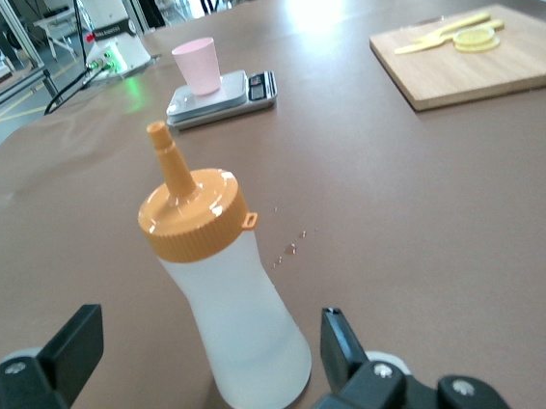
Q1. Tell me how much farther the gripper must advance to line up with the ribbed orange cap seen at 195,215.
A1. About 0.8 cm.

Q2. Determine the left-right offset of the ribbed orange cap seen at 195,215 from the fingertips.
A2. Left: 0.9 cm.

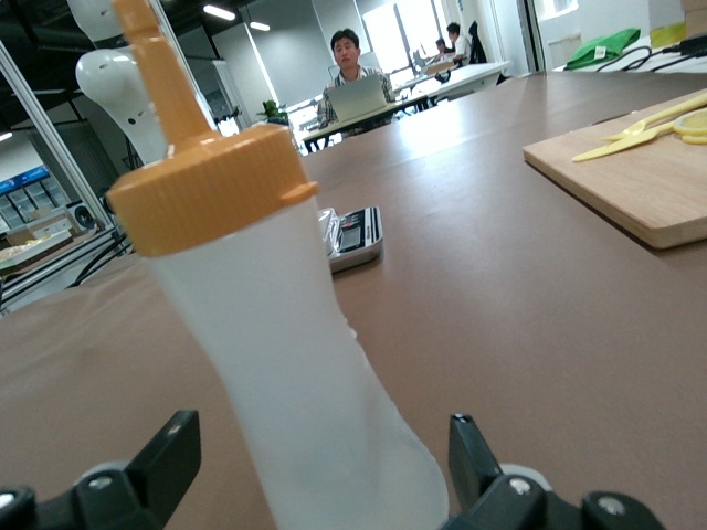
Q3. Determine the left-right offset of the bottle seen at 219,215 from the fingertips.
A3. Left: 2.2 cm.

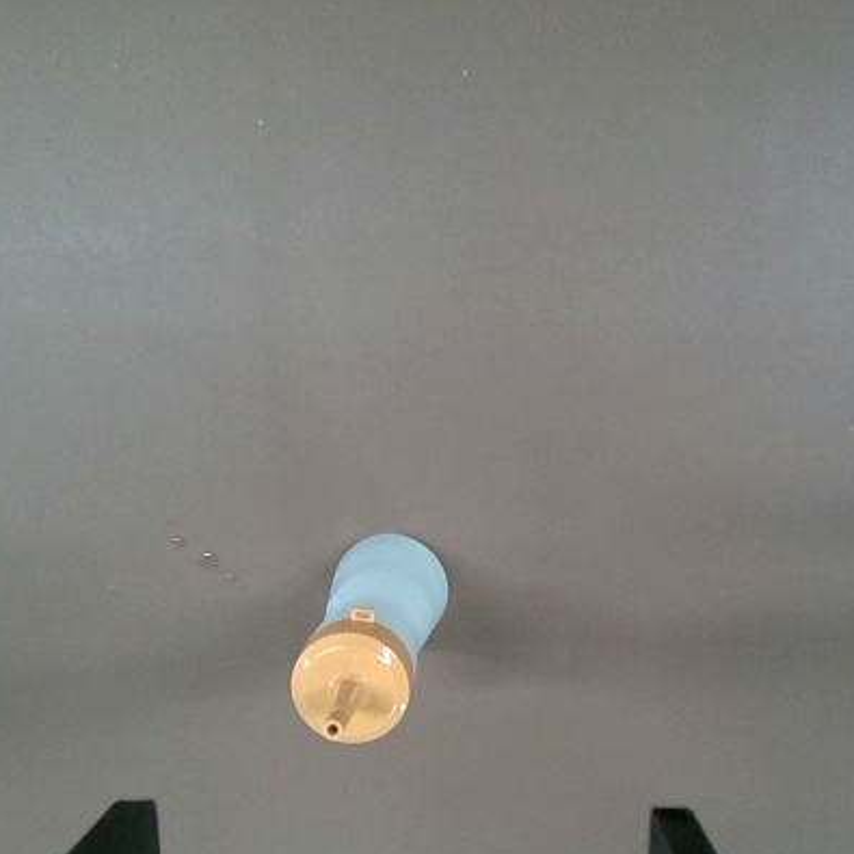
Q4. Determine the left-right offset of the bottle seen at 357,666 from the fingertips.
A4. Left: 3.4 cm.

